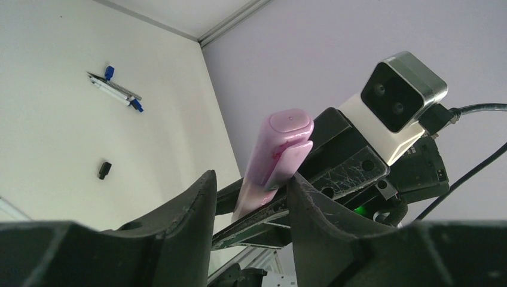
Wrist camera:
Figure out the distance from the fingertips to the thick pink plastic marker at pixel (284, 146).
Roughly 5.0 cm.

